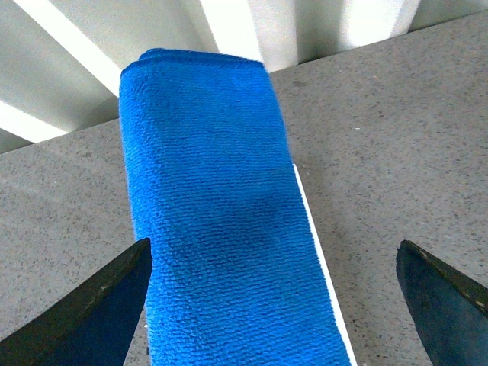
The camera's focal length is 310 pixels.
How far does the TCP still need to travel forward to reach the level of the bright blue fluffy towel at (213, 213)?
0.054 m
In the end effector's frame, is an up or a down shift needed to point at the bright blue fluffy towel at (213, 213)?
Down
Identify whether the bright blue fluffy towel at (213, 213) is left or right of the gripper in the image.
Left
